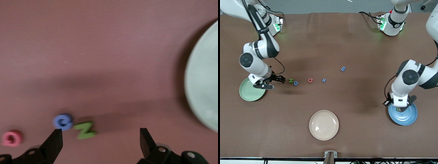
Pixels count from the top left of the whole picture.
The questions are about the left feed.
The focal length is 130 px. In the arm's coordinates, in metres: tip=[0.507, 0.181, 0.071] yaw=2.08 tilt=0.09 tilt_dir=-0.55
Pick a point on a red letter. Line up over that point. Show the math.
Red letter: pixel (12, 138)
Going straight down, the gripper lands at: (106, 108)
Error right in the image ≈ -0.191 m
Error up in the image ≈ -0.064 m
Image right, in the arm's axes = (cos(yaw), sin(yaw)) = (cos(2.08), sin(2.08)) = (-0.487, 0.873)
Image up, in the arm's axes = (-sin(yaw), cos(yaw)) = (-0.873, -0.487)
Move = error right * image right + error up * image up = -0.191 * (-0.487, 0.873) + (-0.064) * (-0.873, -0.487) = (0.149, -0.136) m
Goal = tip + move = (0.507, 0.181) + (0.149, -0.136) = (0.656, 0.045) m
Length of the move = sqrt(0.149^2 + (-0.136)^2) = 0.202 m
Lined up to begin with (within 0.02 m)? 0.202 >= 0.02, so no
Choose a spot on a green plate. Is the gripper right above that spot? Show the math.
Green plate: pixel (203, 92)
Going straight down, the gripper lands at: (106, 108)
Error right in the image ≈ 0.164 m
Error up in the image ≈ 0.032 m
Image right, in the arm's axes = (cos(yaw), sin(yaw)) = (cos(2.08), sin(2.08)) = (-0.487, 0.873)
Image up, in the arm's axes = (-sin(yaw), cos(yaw)) = (-0.873, -0.487)
Move = error right * image right + error up * image up = 0.164 * (-0.487, 0.873) + 0.032 * (-0.873, -0.487) = (-0.108, 0.128) m
Goal = tip + move = (0.507, 0.181) + (-0.108, 0.128) = (0.399, 0.309) m
Length of the move = sqrt((-0.108)^2 + 0.128^2) = 0.167 m
Lined up (within 0.02 m)? 0.167 >= 0.02, so no
